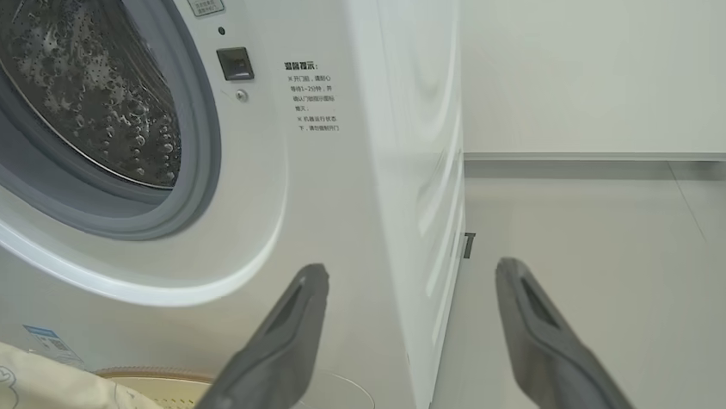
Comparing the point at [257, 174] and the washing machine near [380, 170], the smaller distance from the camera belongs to the washing machine near [380, 170].
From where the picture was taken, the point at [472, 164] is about 1061 millimetres away.
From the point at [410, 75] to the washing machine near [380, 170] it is 98 millimetres.
